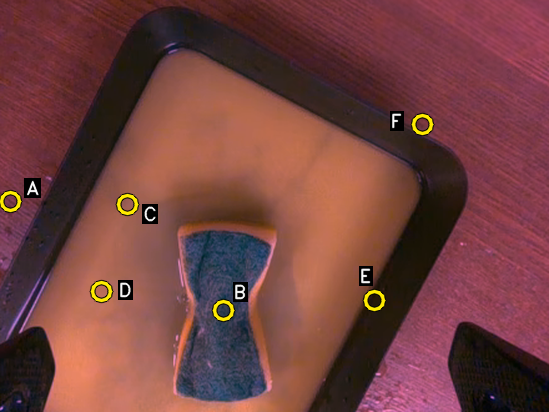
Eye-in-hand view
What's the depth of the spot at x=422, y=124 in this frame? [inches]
9.8
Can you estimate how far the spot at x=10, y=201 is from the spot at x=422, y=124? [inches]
9.9
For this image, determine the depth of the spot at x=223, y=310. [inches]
8.3
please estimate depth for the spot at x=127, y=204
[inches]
9.2
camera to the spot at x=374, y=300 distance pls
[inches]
9.3
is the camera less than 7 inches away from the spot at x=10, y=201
no
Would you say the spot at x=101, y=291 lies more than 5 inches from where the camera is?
yes
